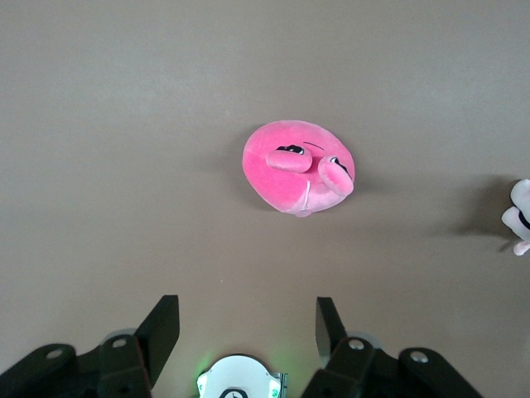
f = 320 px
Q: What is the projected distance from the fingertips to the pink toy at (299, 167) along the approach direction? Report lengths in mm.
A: About 264 millimeters, forward only.
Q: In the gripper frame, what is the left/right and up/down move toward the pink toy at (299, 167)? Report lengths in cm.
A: It's 5.1 centimeters to the right and 8.4 centimeters up in the gripper's frame.
